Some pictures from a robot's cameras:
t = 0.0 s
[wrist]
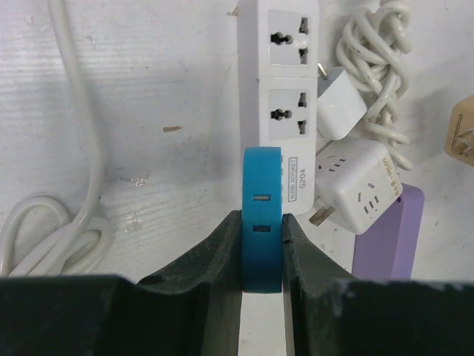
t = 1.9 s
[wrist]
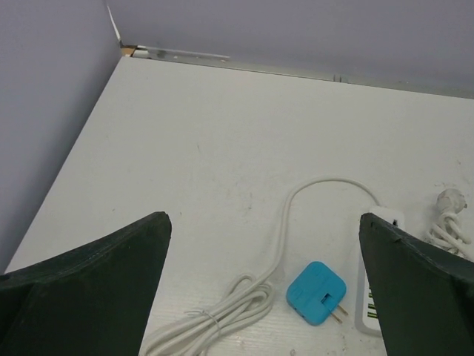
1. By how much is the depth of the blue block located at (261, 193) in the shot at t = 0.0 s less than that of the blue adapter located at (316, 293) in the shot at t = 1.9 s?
25.6 cm.
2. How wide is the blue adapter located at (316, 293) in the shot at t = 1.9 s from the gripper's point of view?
About 5.7 cm.
